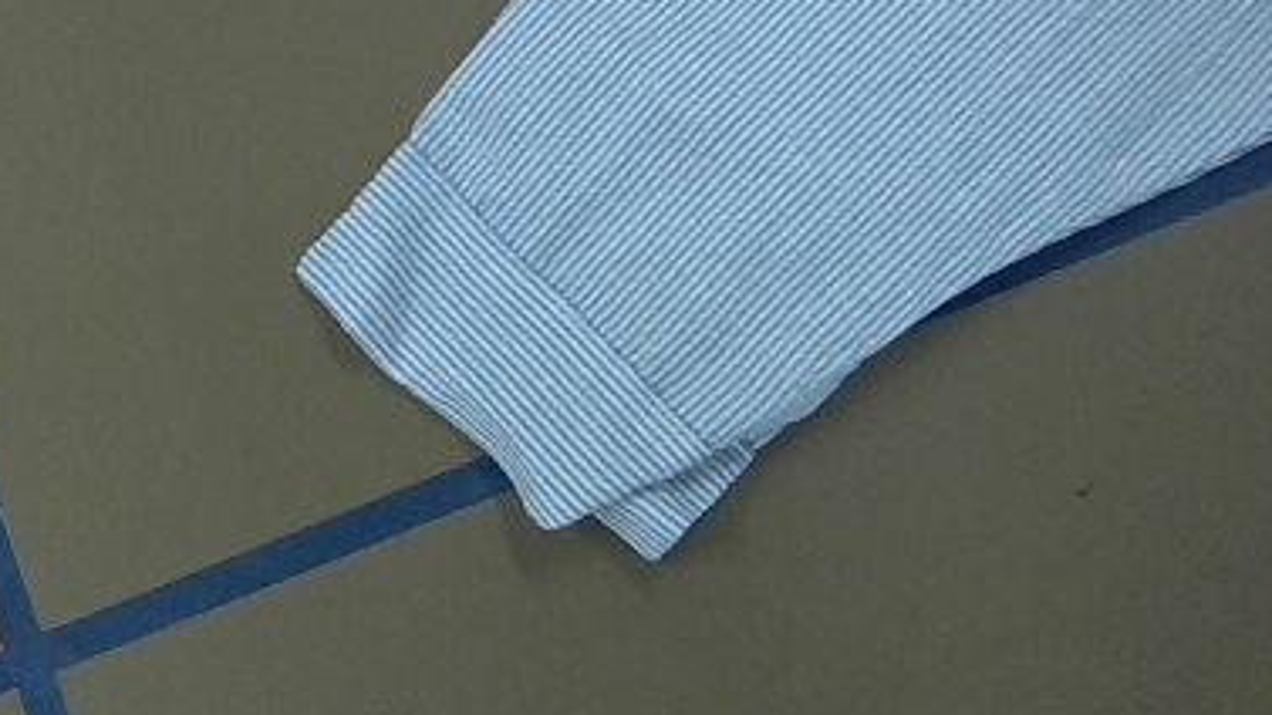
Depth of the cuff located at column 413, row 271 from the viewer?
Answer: About 39.1 cm.
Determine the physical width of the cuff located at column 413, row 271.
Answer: I'd say 4.0 cm.
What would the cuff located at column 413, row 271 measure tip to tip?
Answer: About 9.8 cm, I think.
